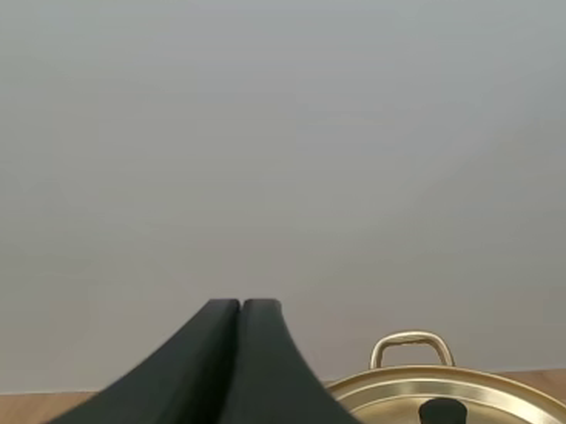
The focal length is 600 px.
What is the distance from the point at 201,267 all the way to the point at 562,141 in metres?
0.30

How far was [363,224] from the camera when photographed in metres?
0.47

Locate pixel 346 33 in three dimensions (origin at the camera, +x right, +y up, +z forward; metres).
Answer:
(0.046, 0.130, 0.429)

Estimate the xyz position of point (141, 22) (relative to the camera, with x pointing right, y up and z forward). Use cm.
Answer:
(-10.3, 13.8, 43.1)

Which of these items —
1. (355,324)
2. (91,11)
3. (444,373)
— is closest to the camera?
(444,373)

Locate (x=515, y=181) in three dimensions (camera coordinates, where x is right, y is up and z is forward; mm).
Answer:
(180, 24, 457)

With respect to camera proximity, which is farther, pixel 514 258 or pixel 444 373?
pixel 514 258

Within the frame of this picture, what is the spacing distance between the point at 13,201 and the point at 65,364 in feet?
0.47

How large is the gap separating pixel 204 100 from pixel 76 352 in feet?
0.78

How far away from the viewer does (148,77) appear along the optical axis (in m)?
0.44

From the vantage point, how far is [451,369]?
1.213 ft

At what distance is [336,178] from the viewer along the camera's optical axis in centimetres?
46.1

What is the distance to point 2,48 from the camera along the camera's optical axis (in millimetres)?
439

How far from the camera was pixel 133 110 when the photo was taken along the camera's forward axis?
0.45 m

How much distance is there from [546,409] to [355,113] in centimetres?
23.5

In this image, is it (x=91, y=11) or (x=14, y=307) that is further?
(x=14, y=307)

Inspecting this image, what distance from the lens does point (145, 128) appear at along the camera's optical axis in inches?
17.89

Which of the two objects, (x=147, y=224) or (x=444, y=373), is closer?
(x=444, y=373)

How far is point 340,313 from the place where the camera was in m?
0.49

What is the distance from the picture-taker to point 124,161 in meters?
0.46

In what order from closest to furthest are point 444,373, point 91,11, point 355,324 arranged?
point 444,373 → point 91,11 → point 355,324

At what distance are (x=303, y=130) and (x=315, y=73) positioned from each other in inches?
1.72

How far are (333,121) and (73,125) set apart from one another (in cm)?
19.7
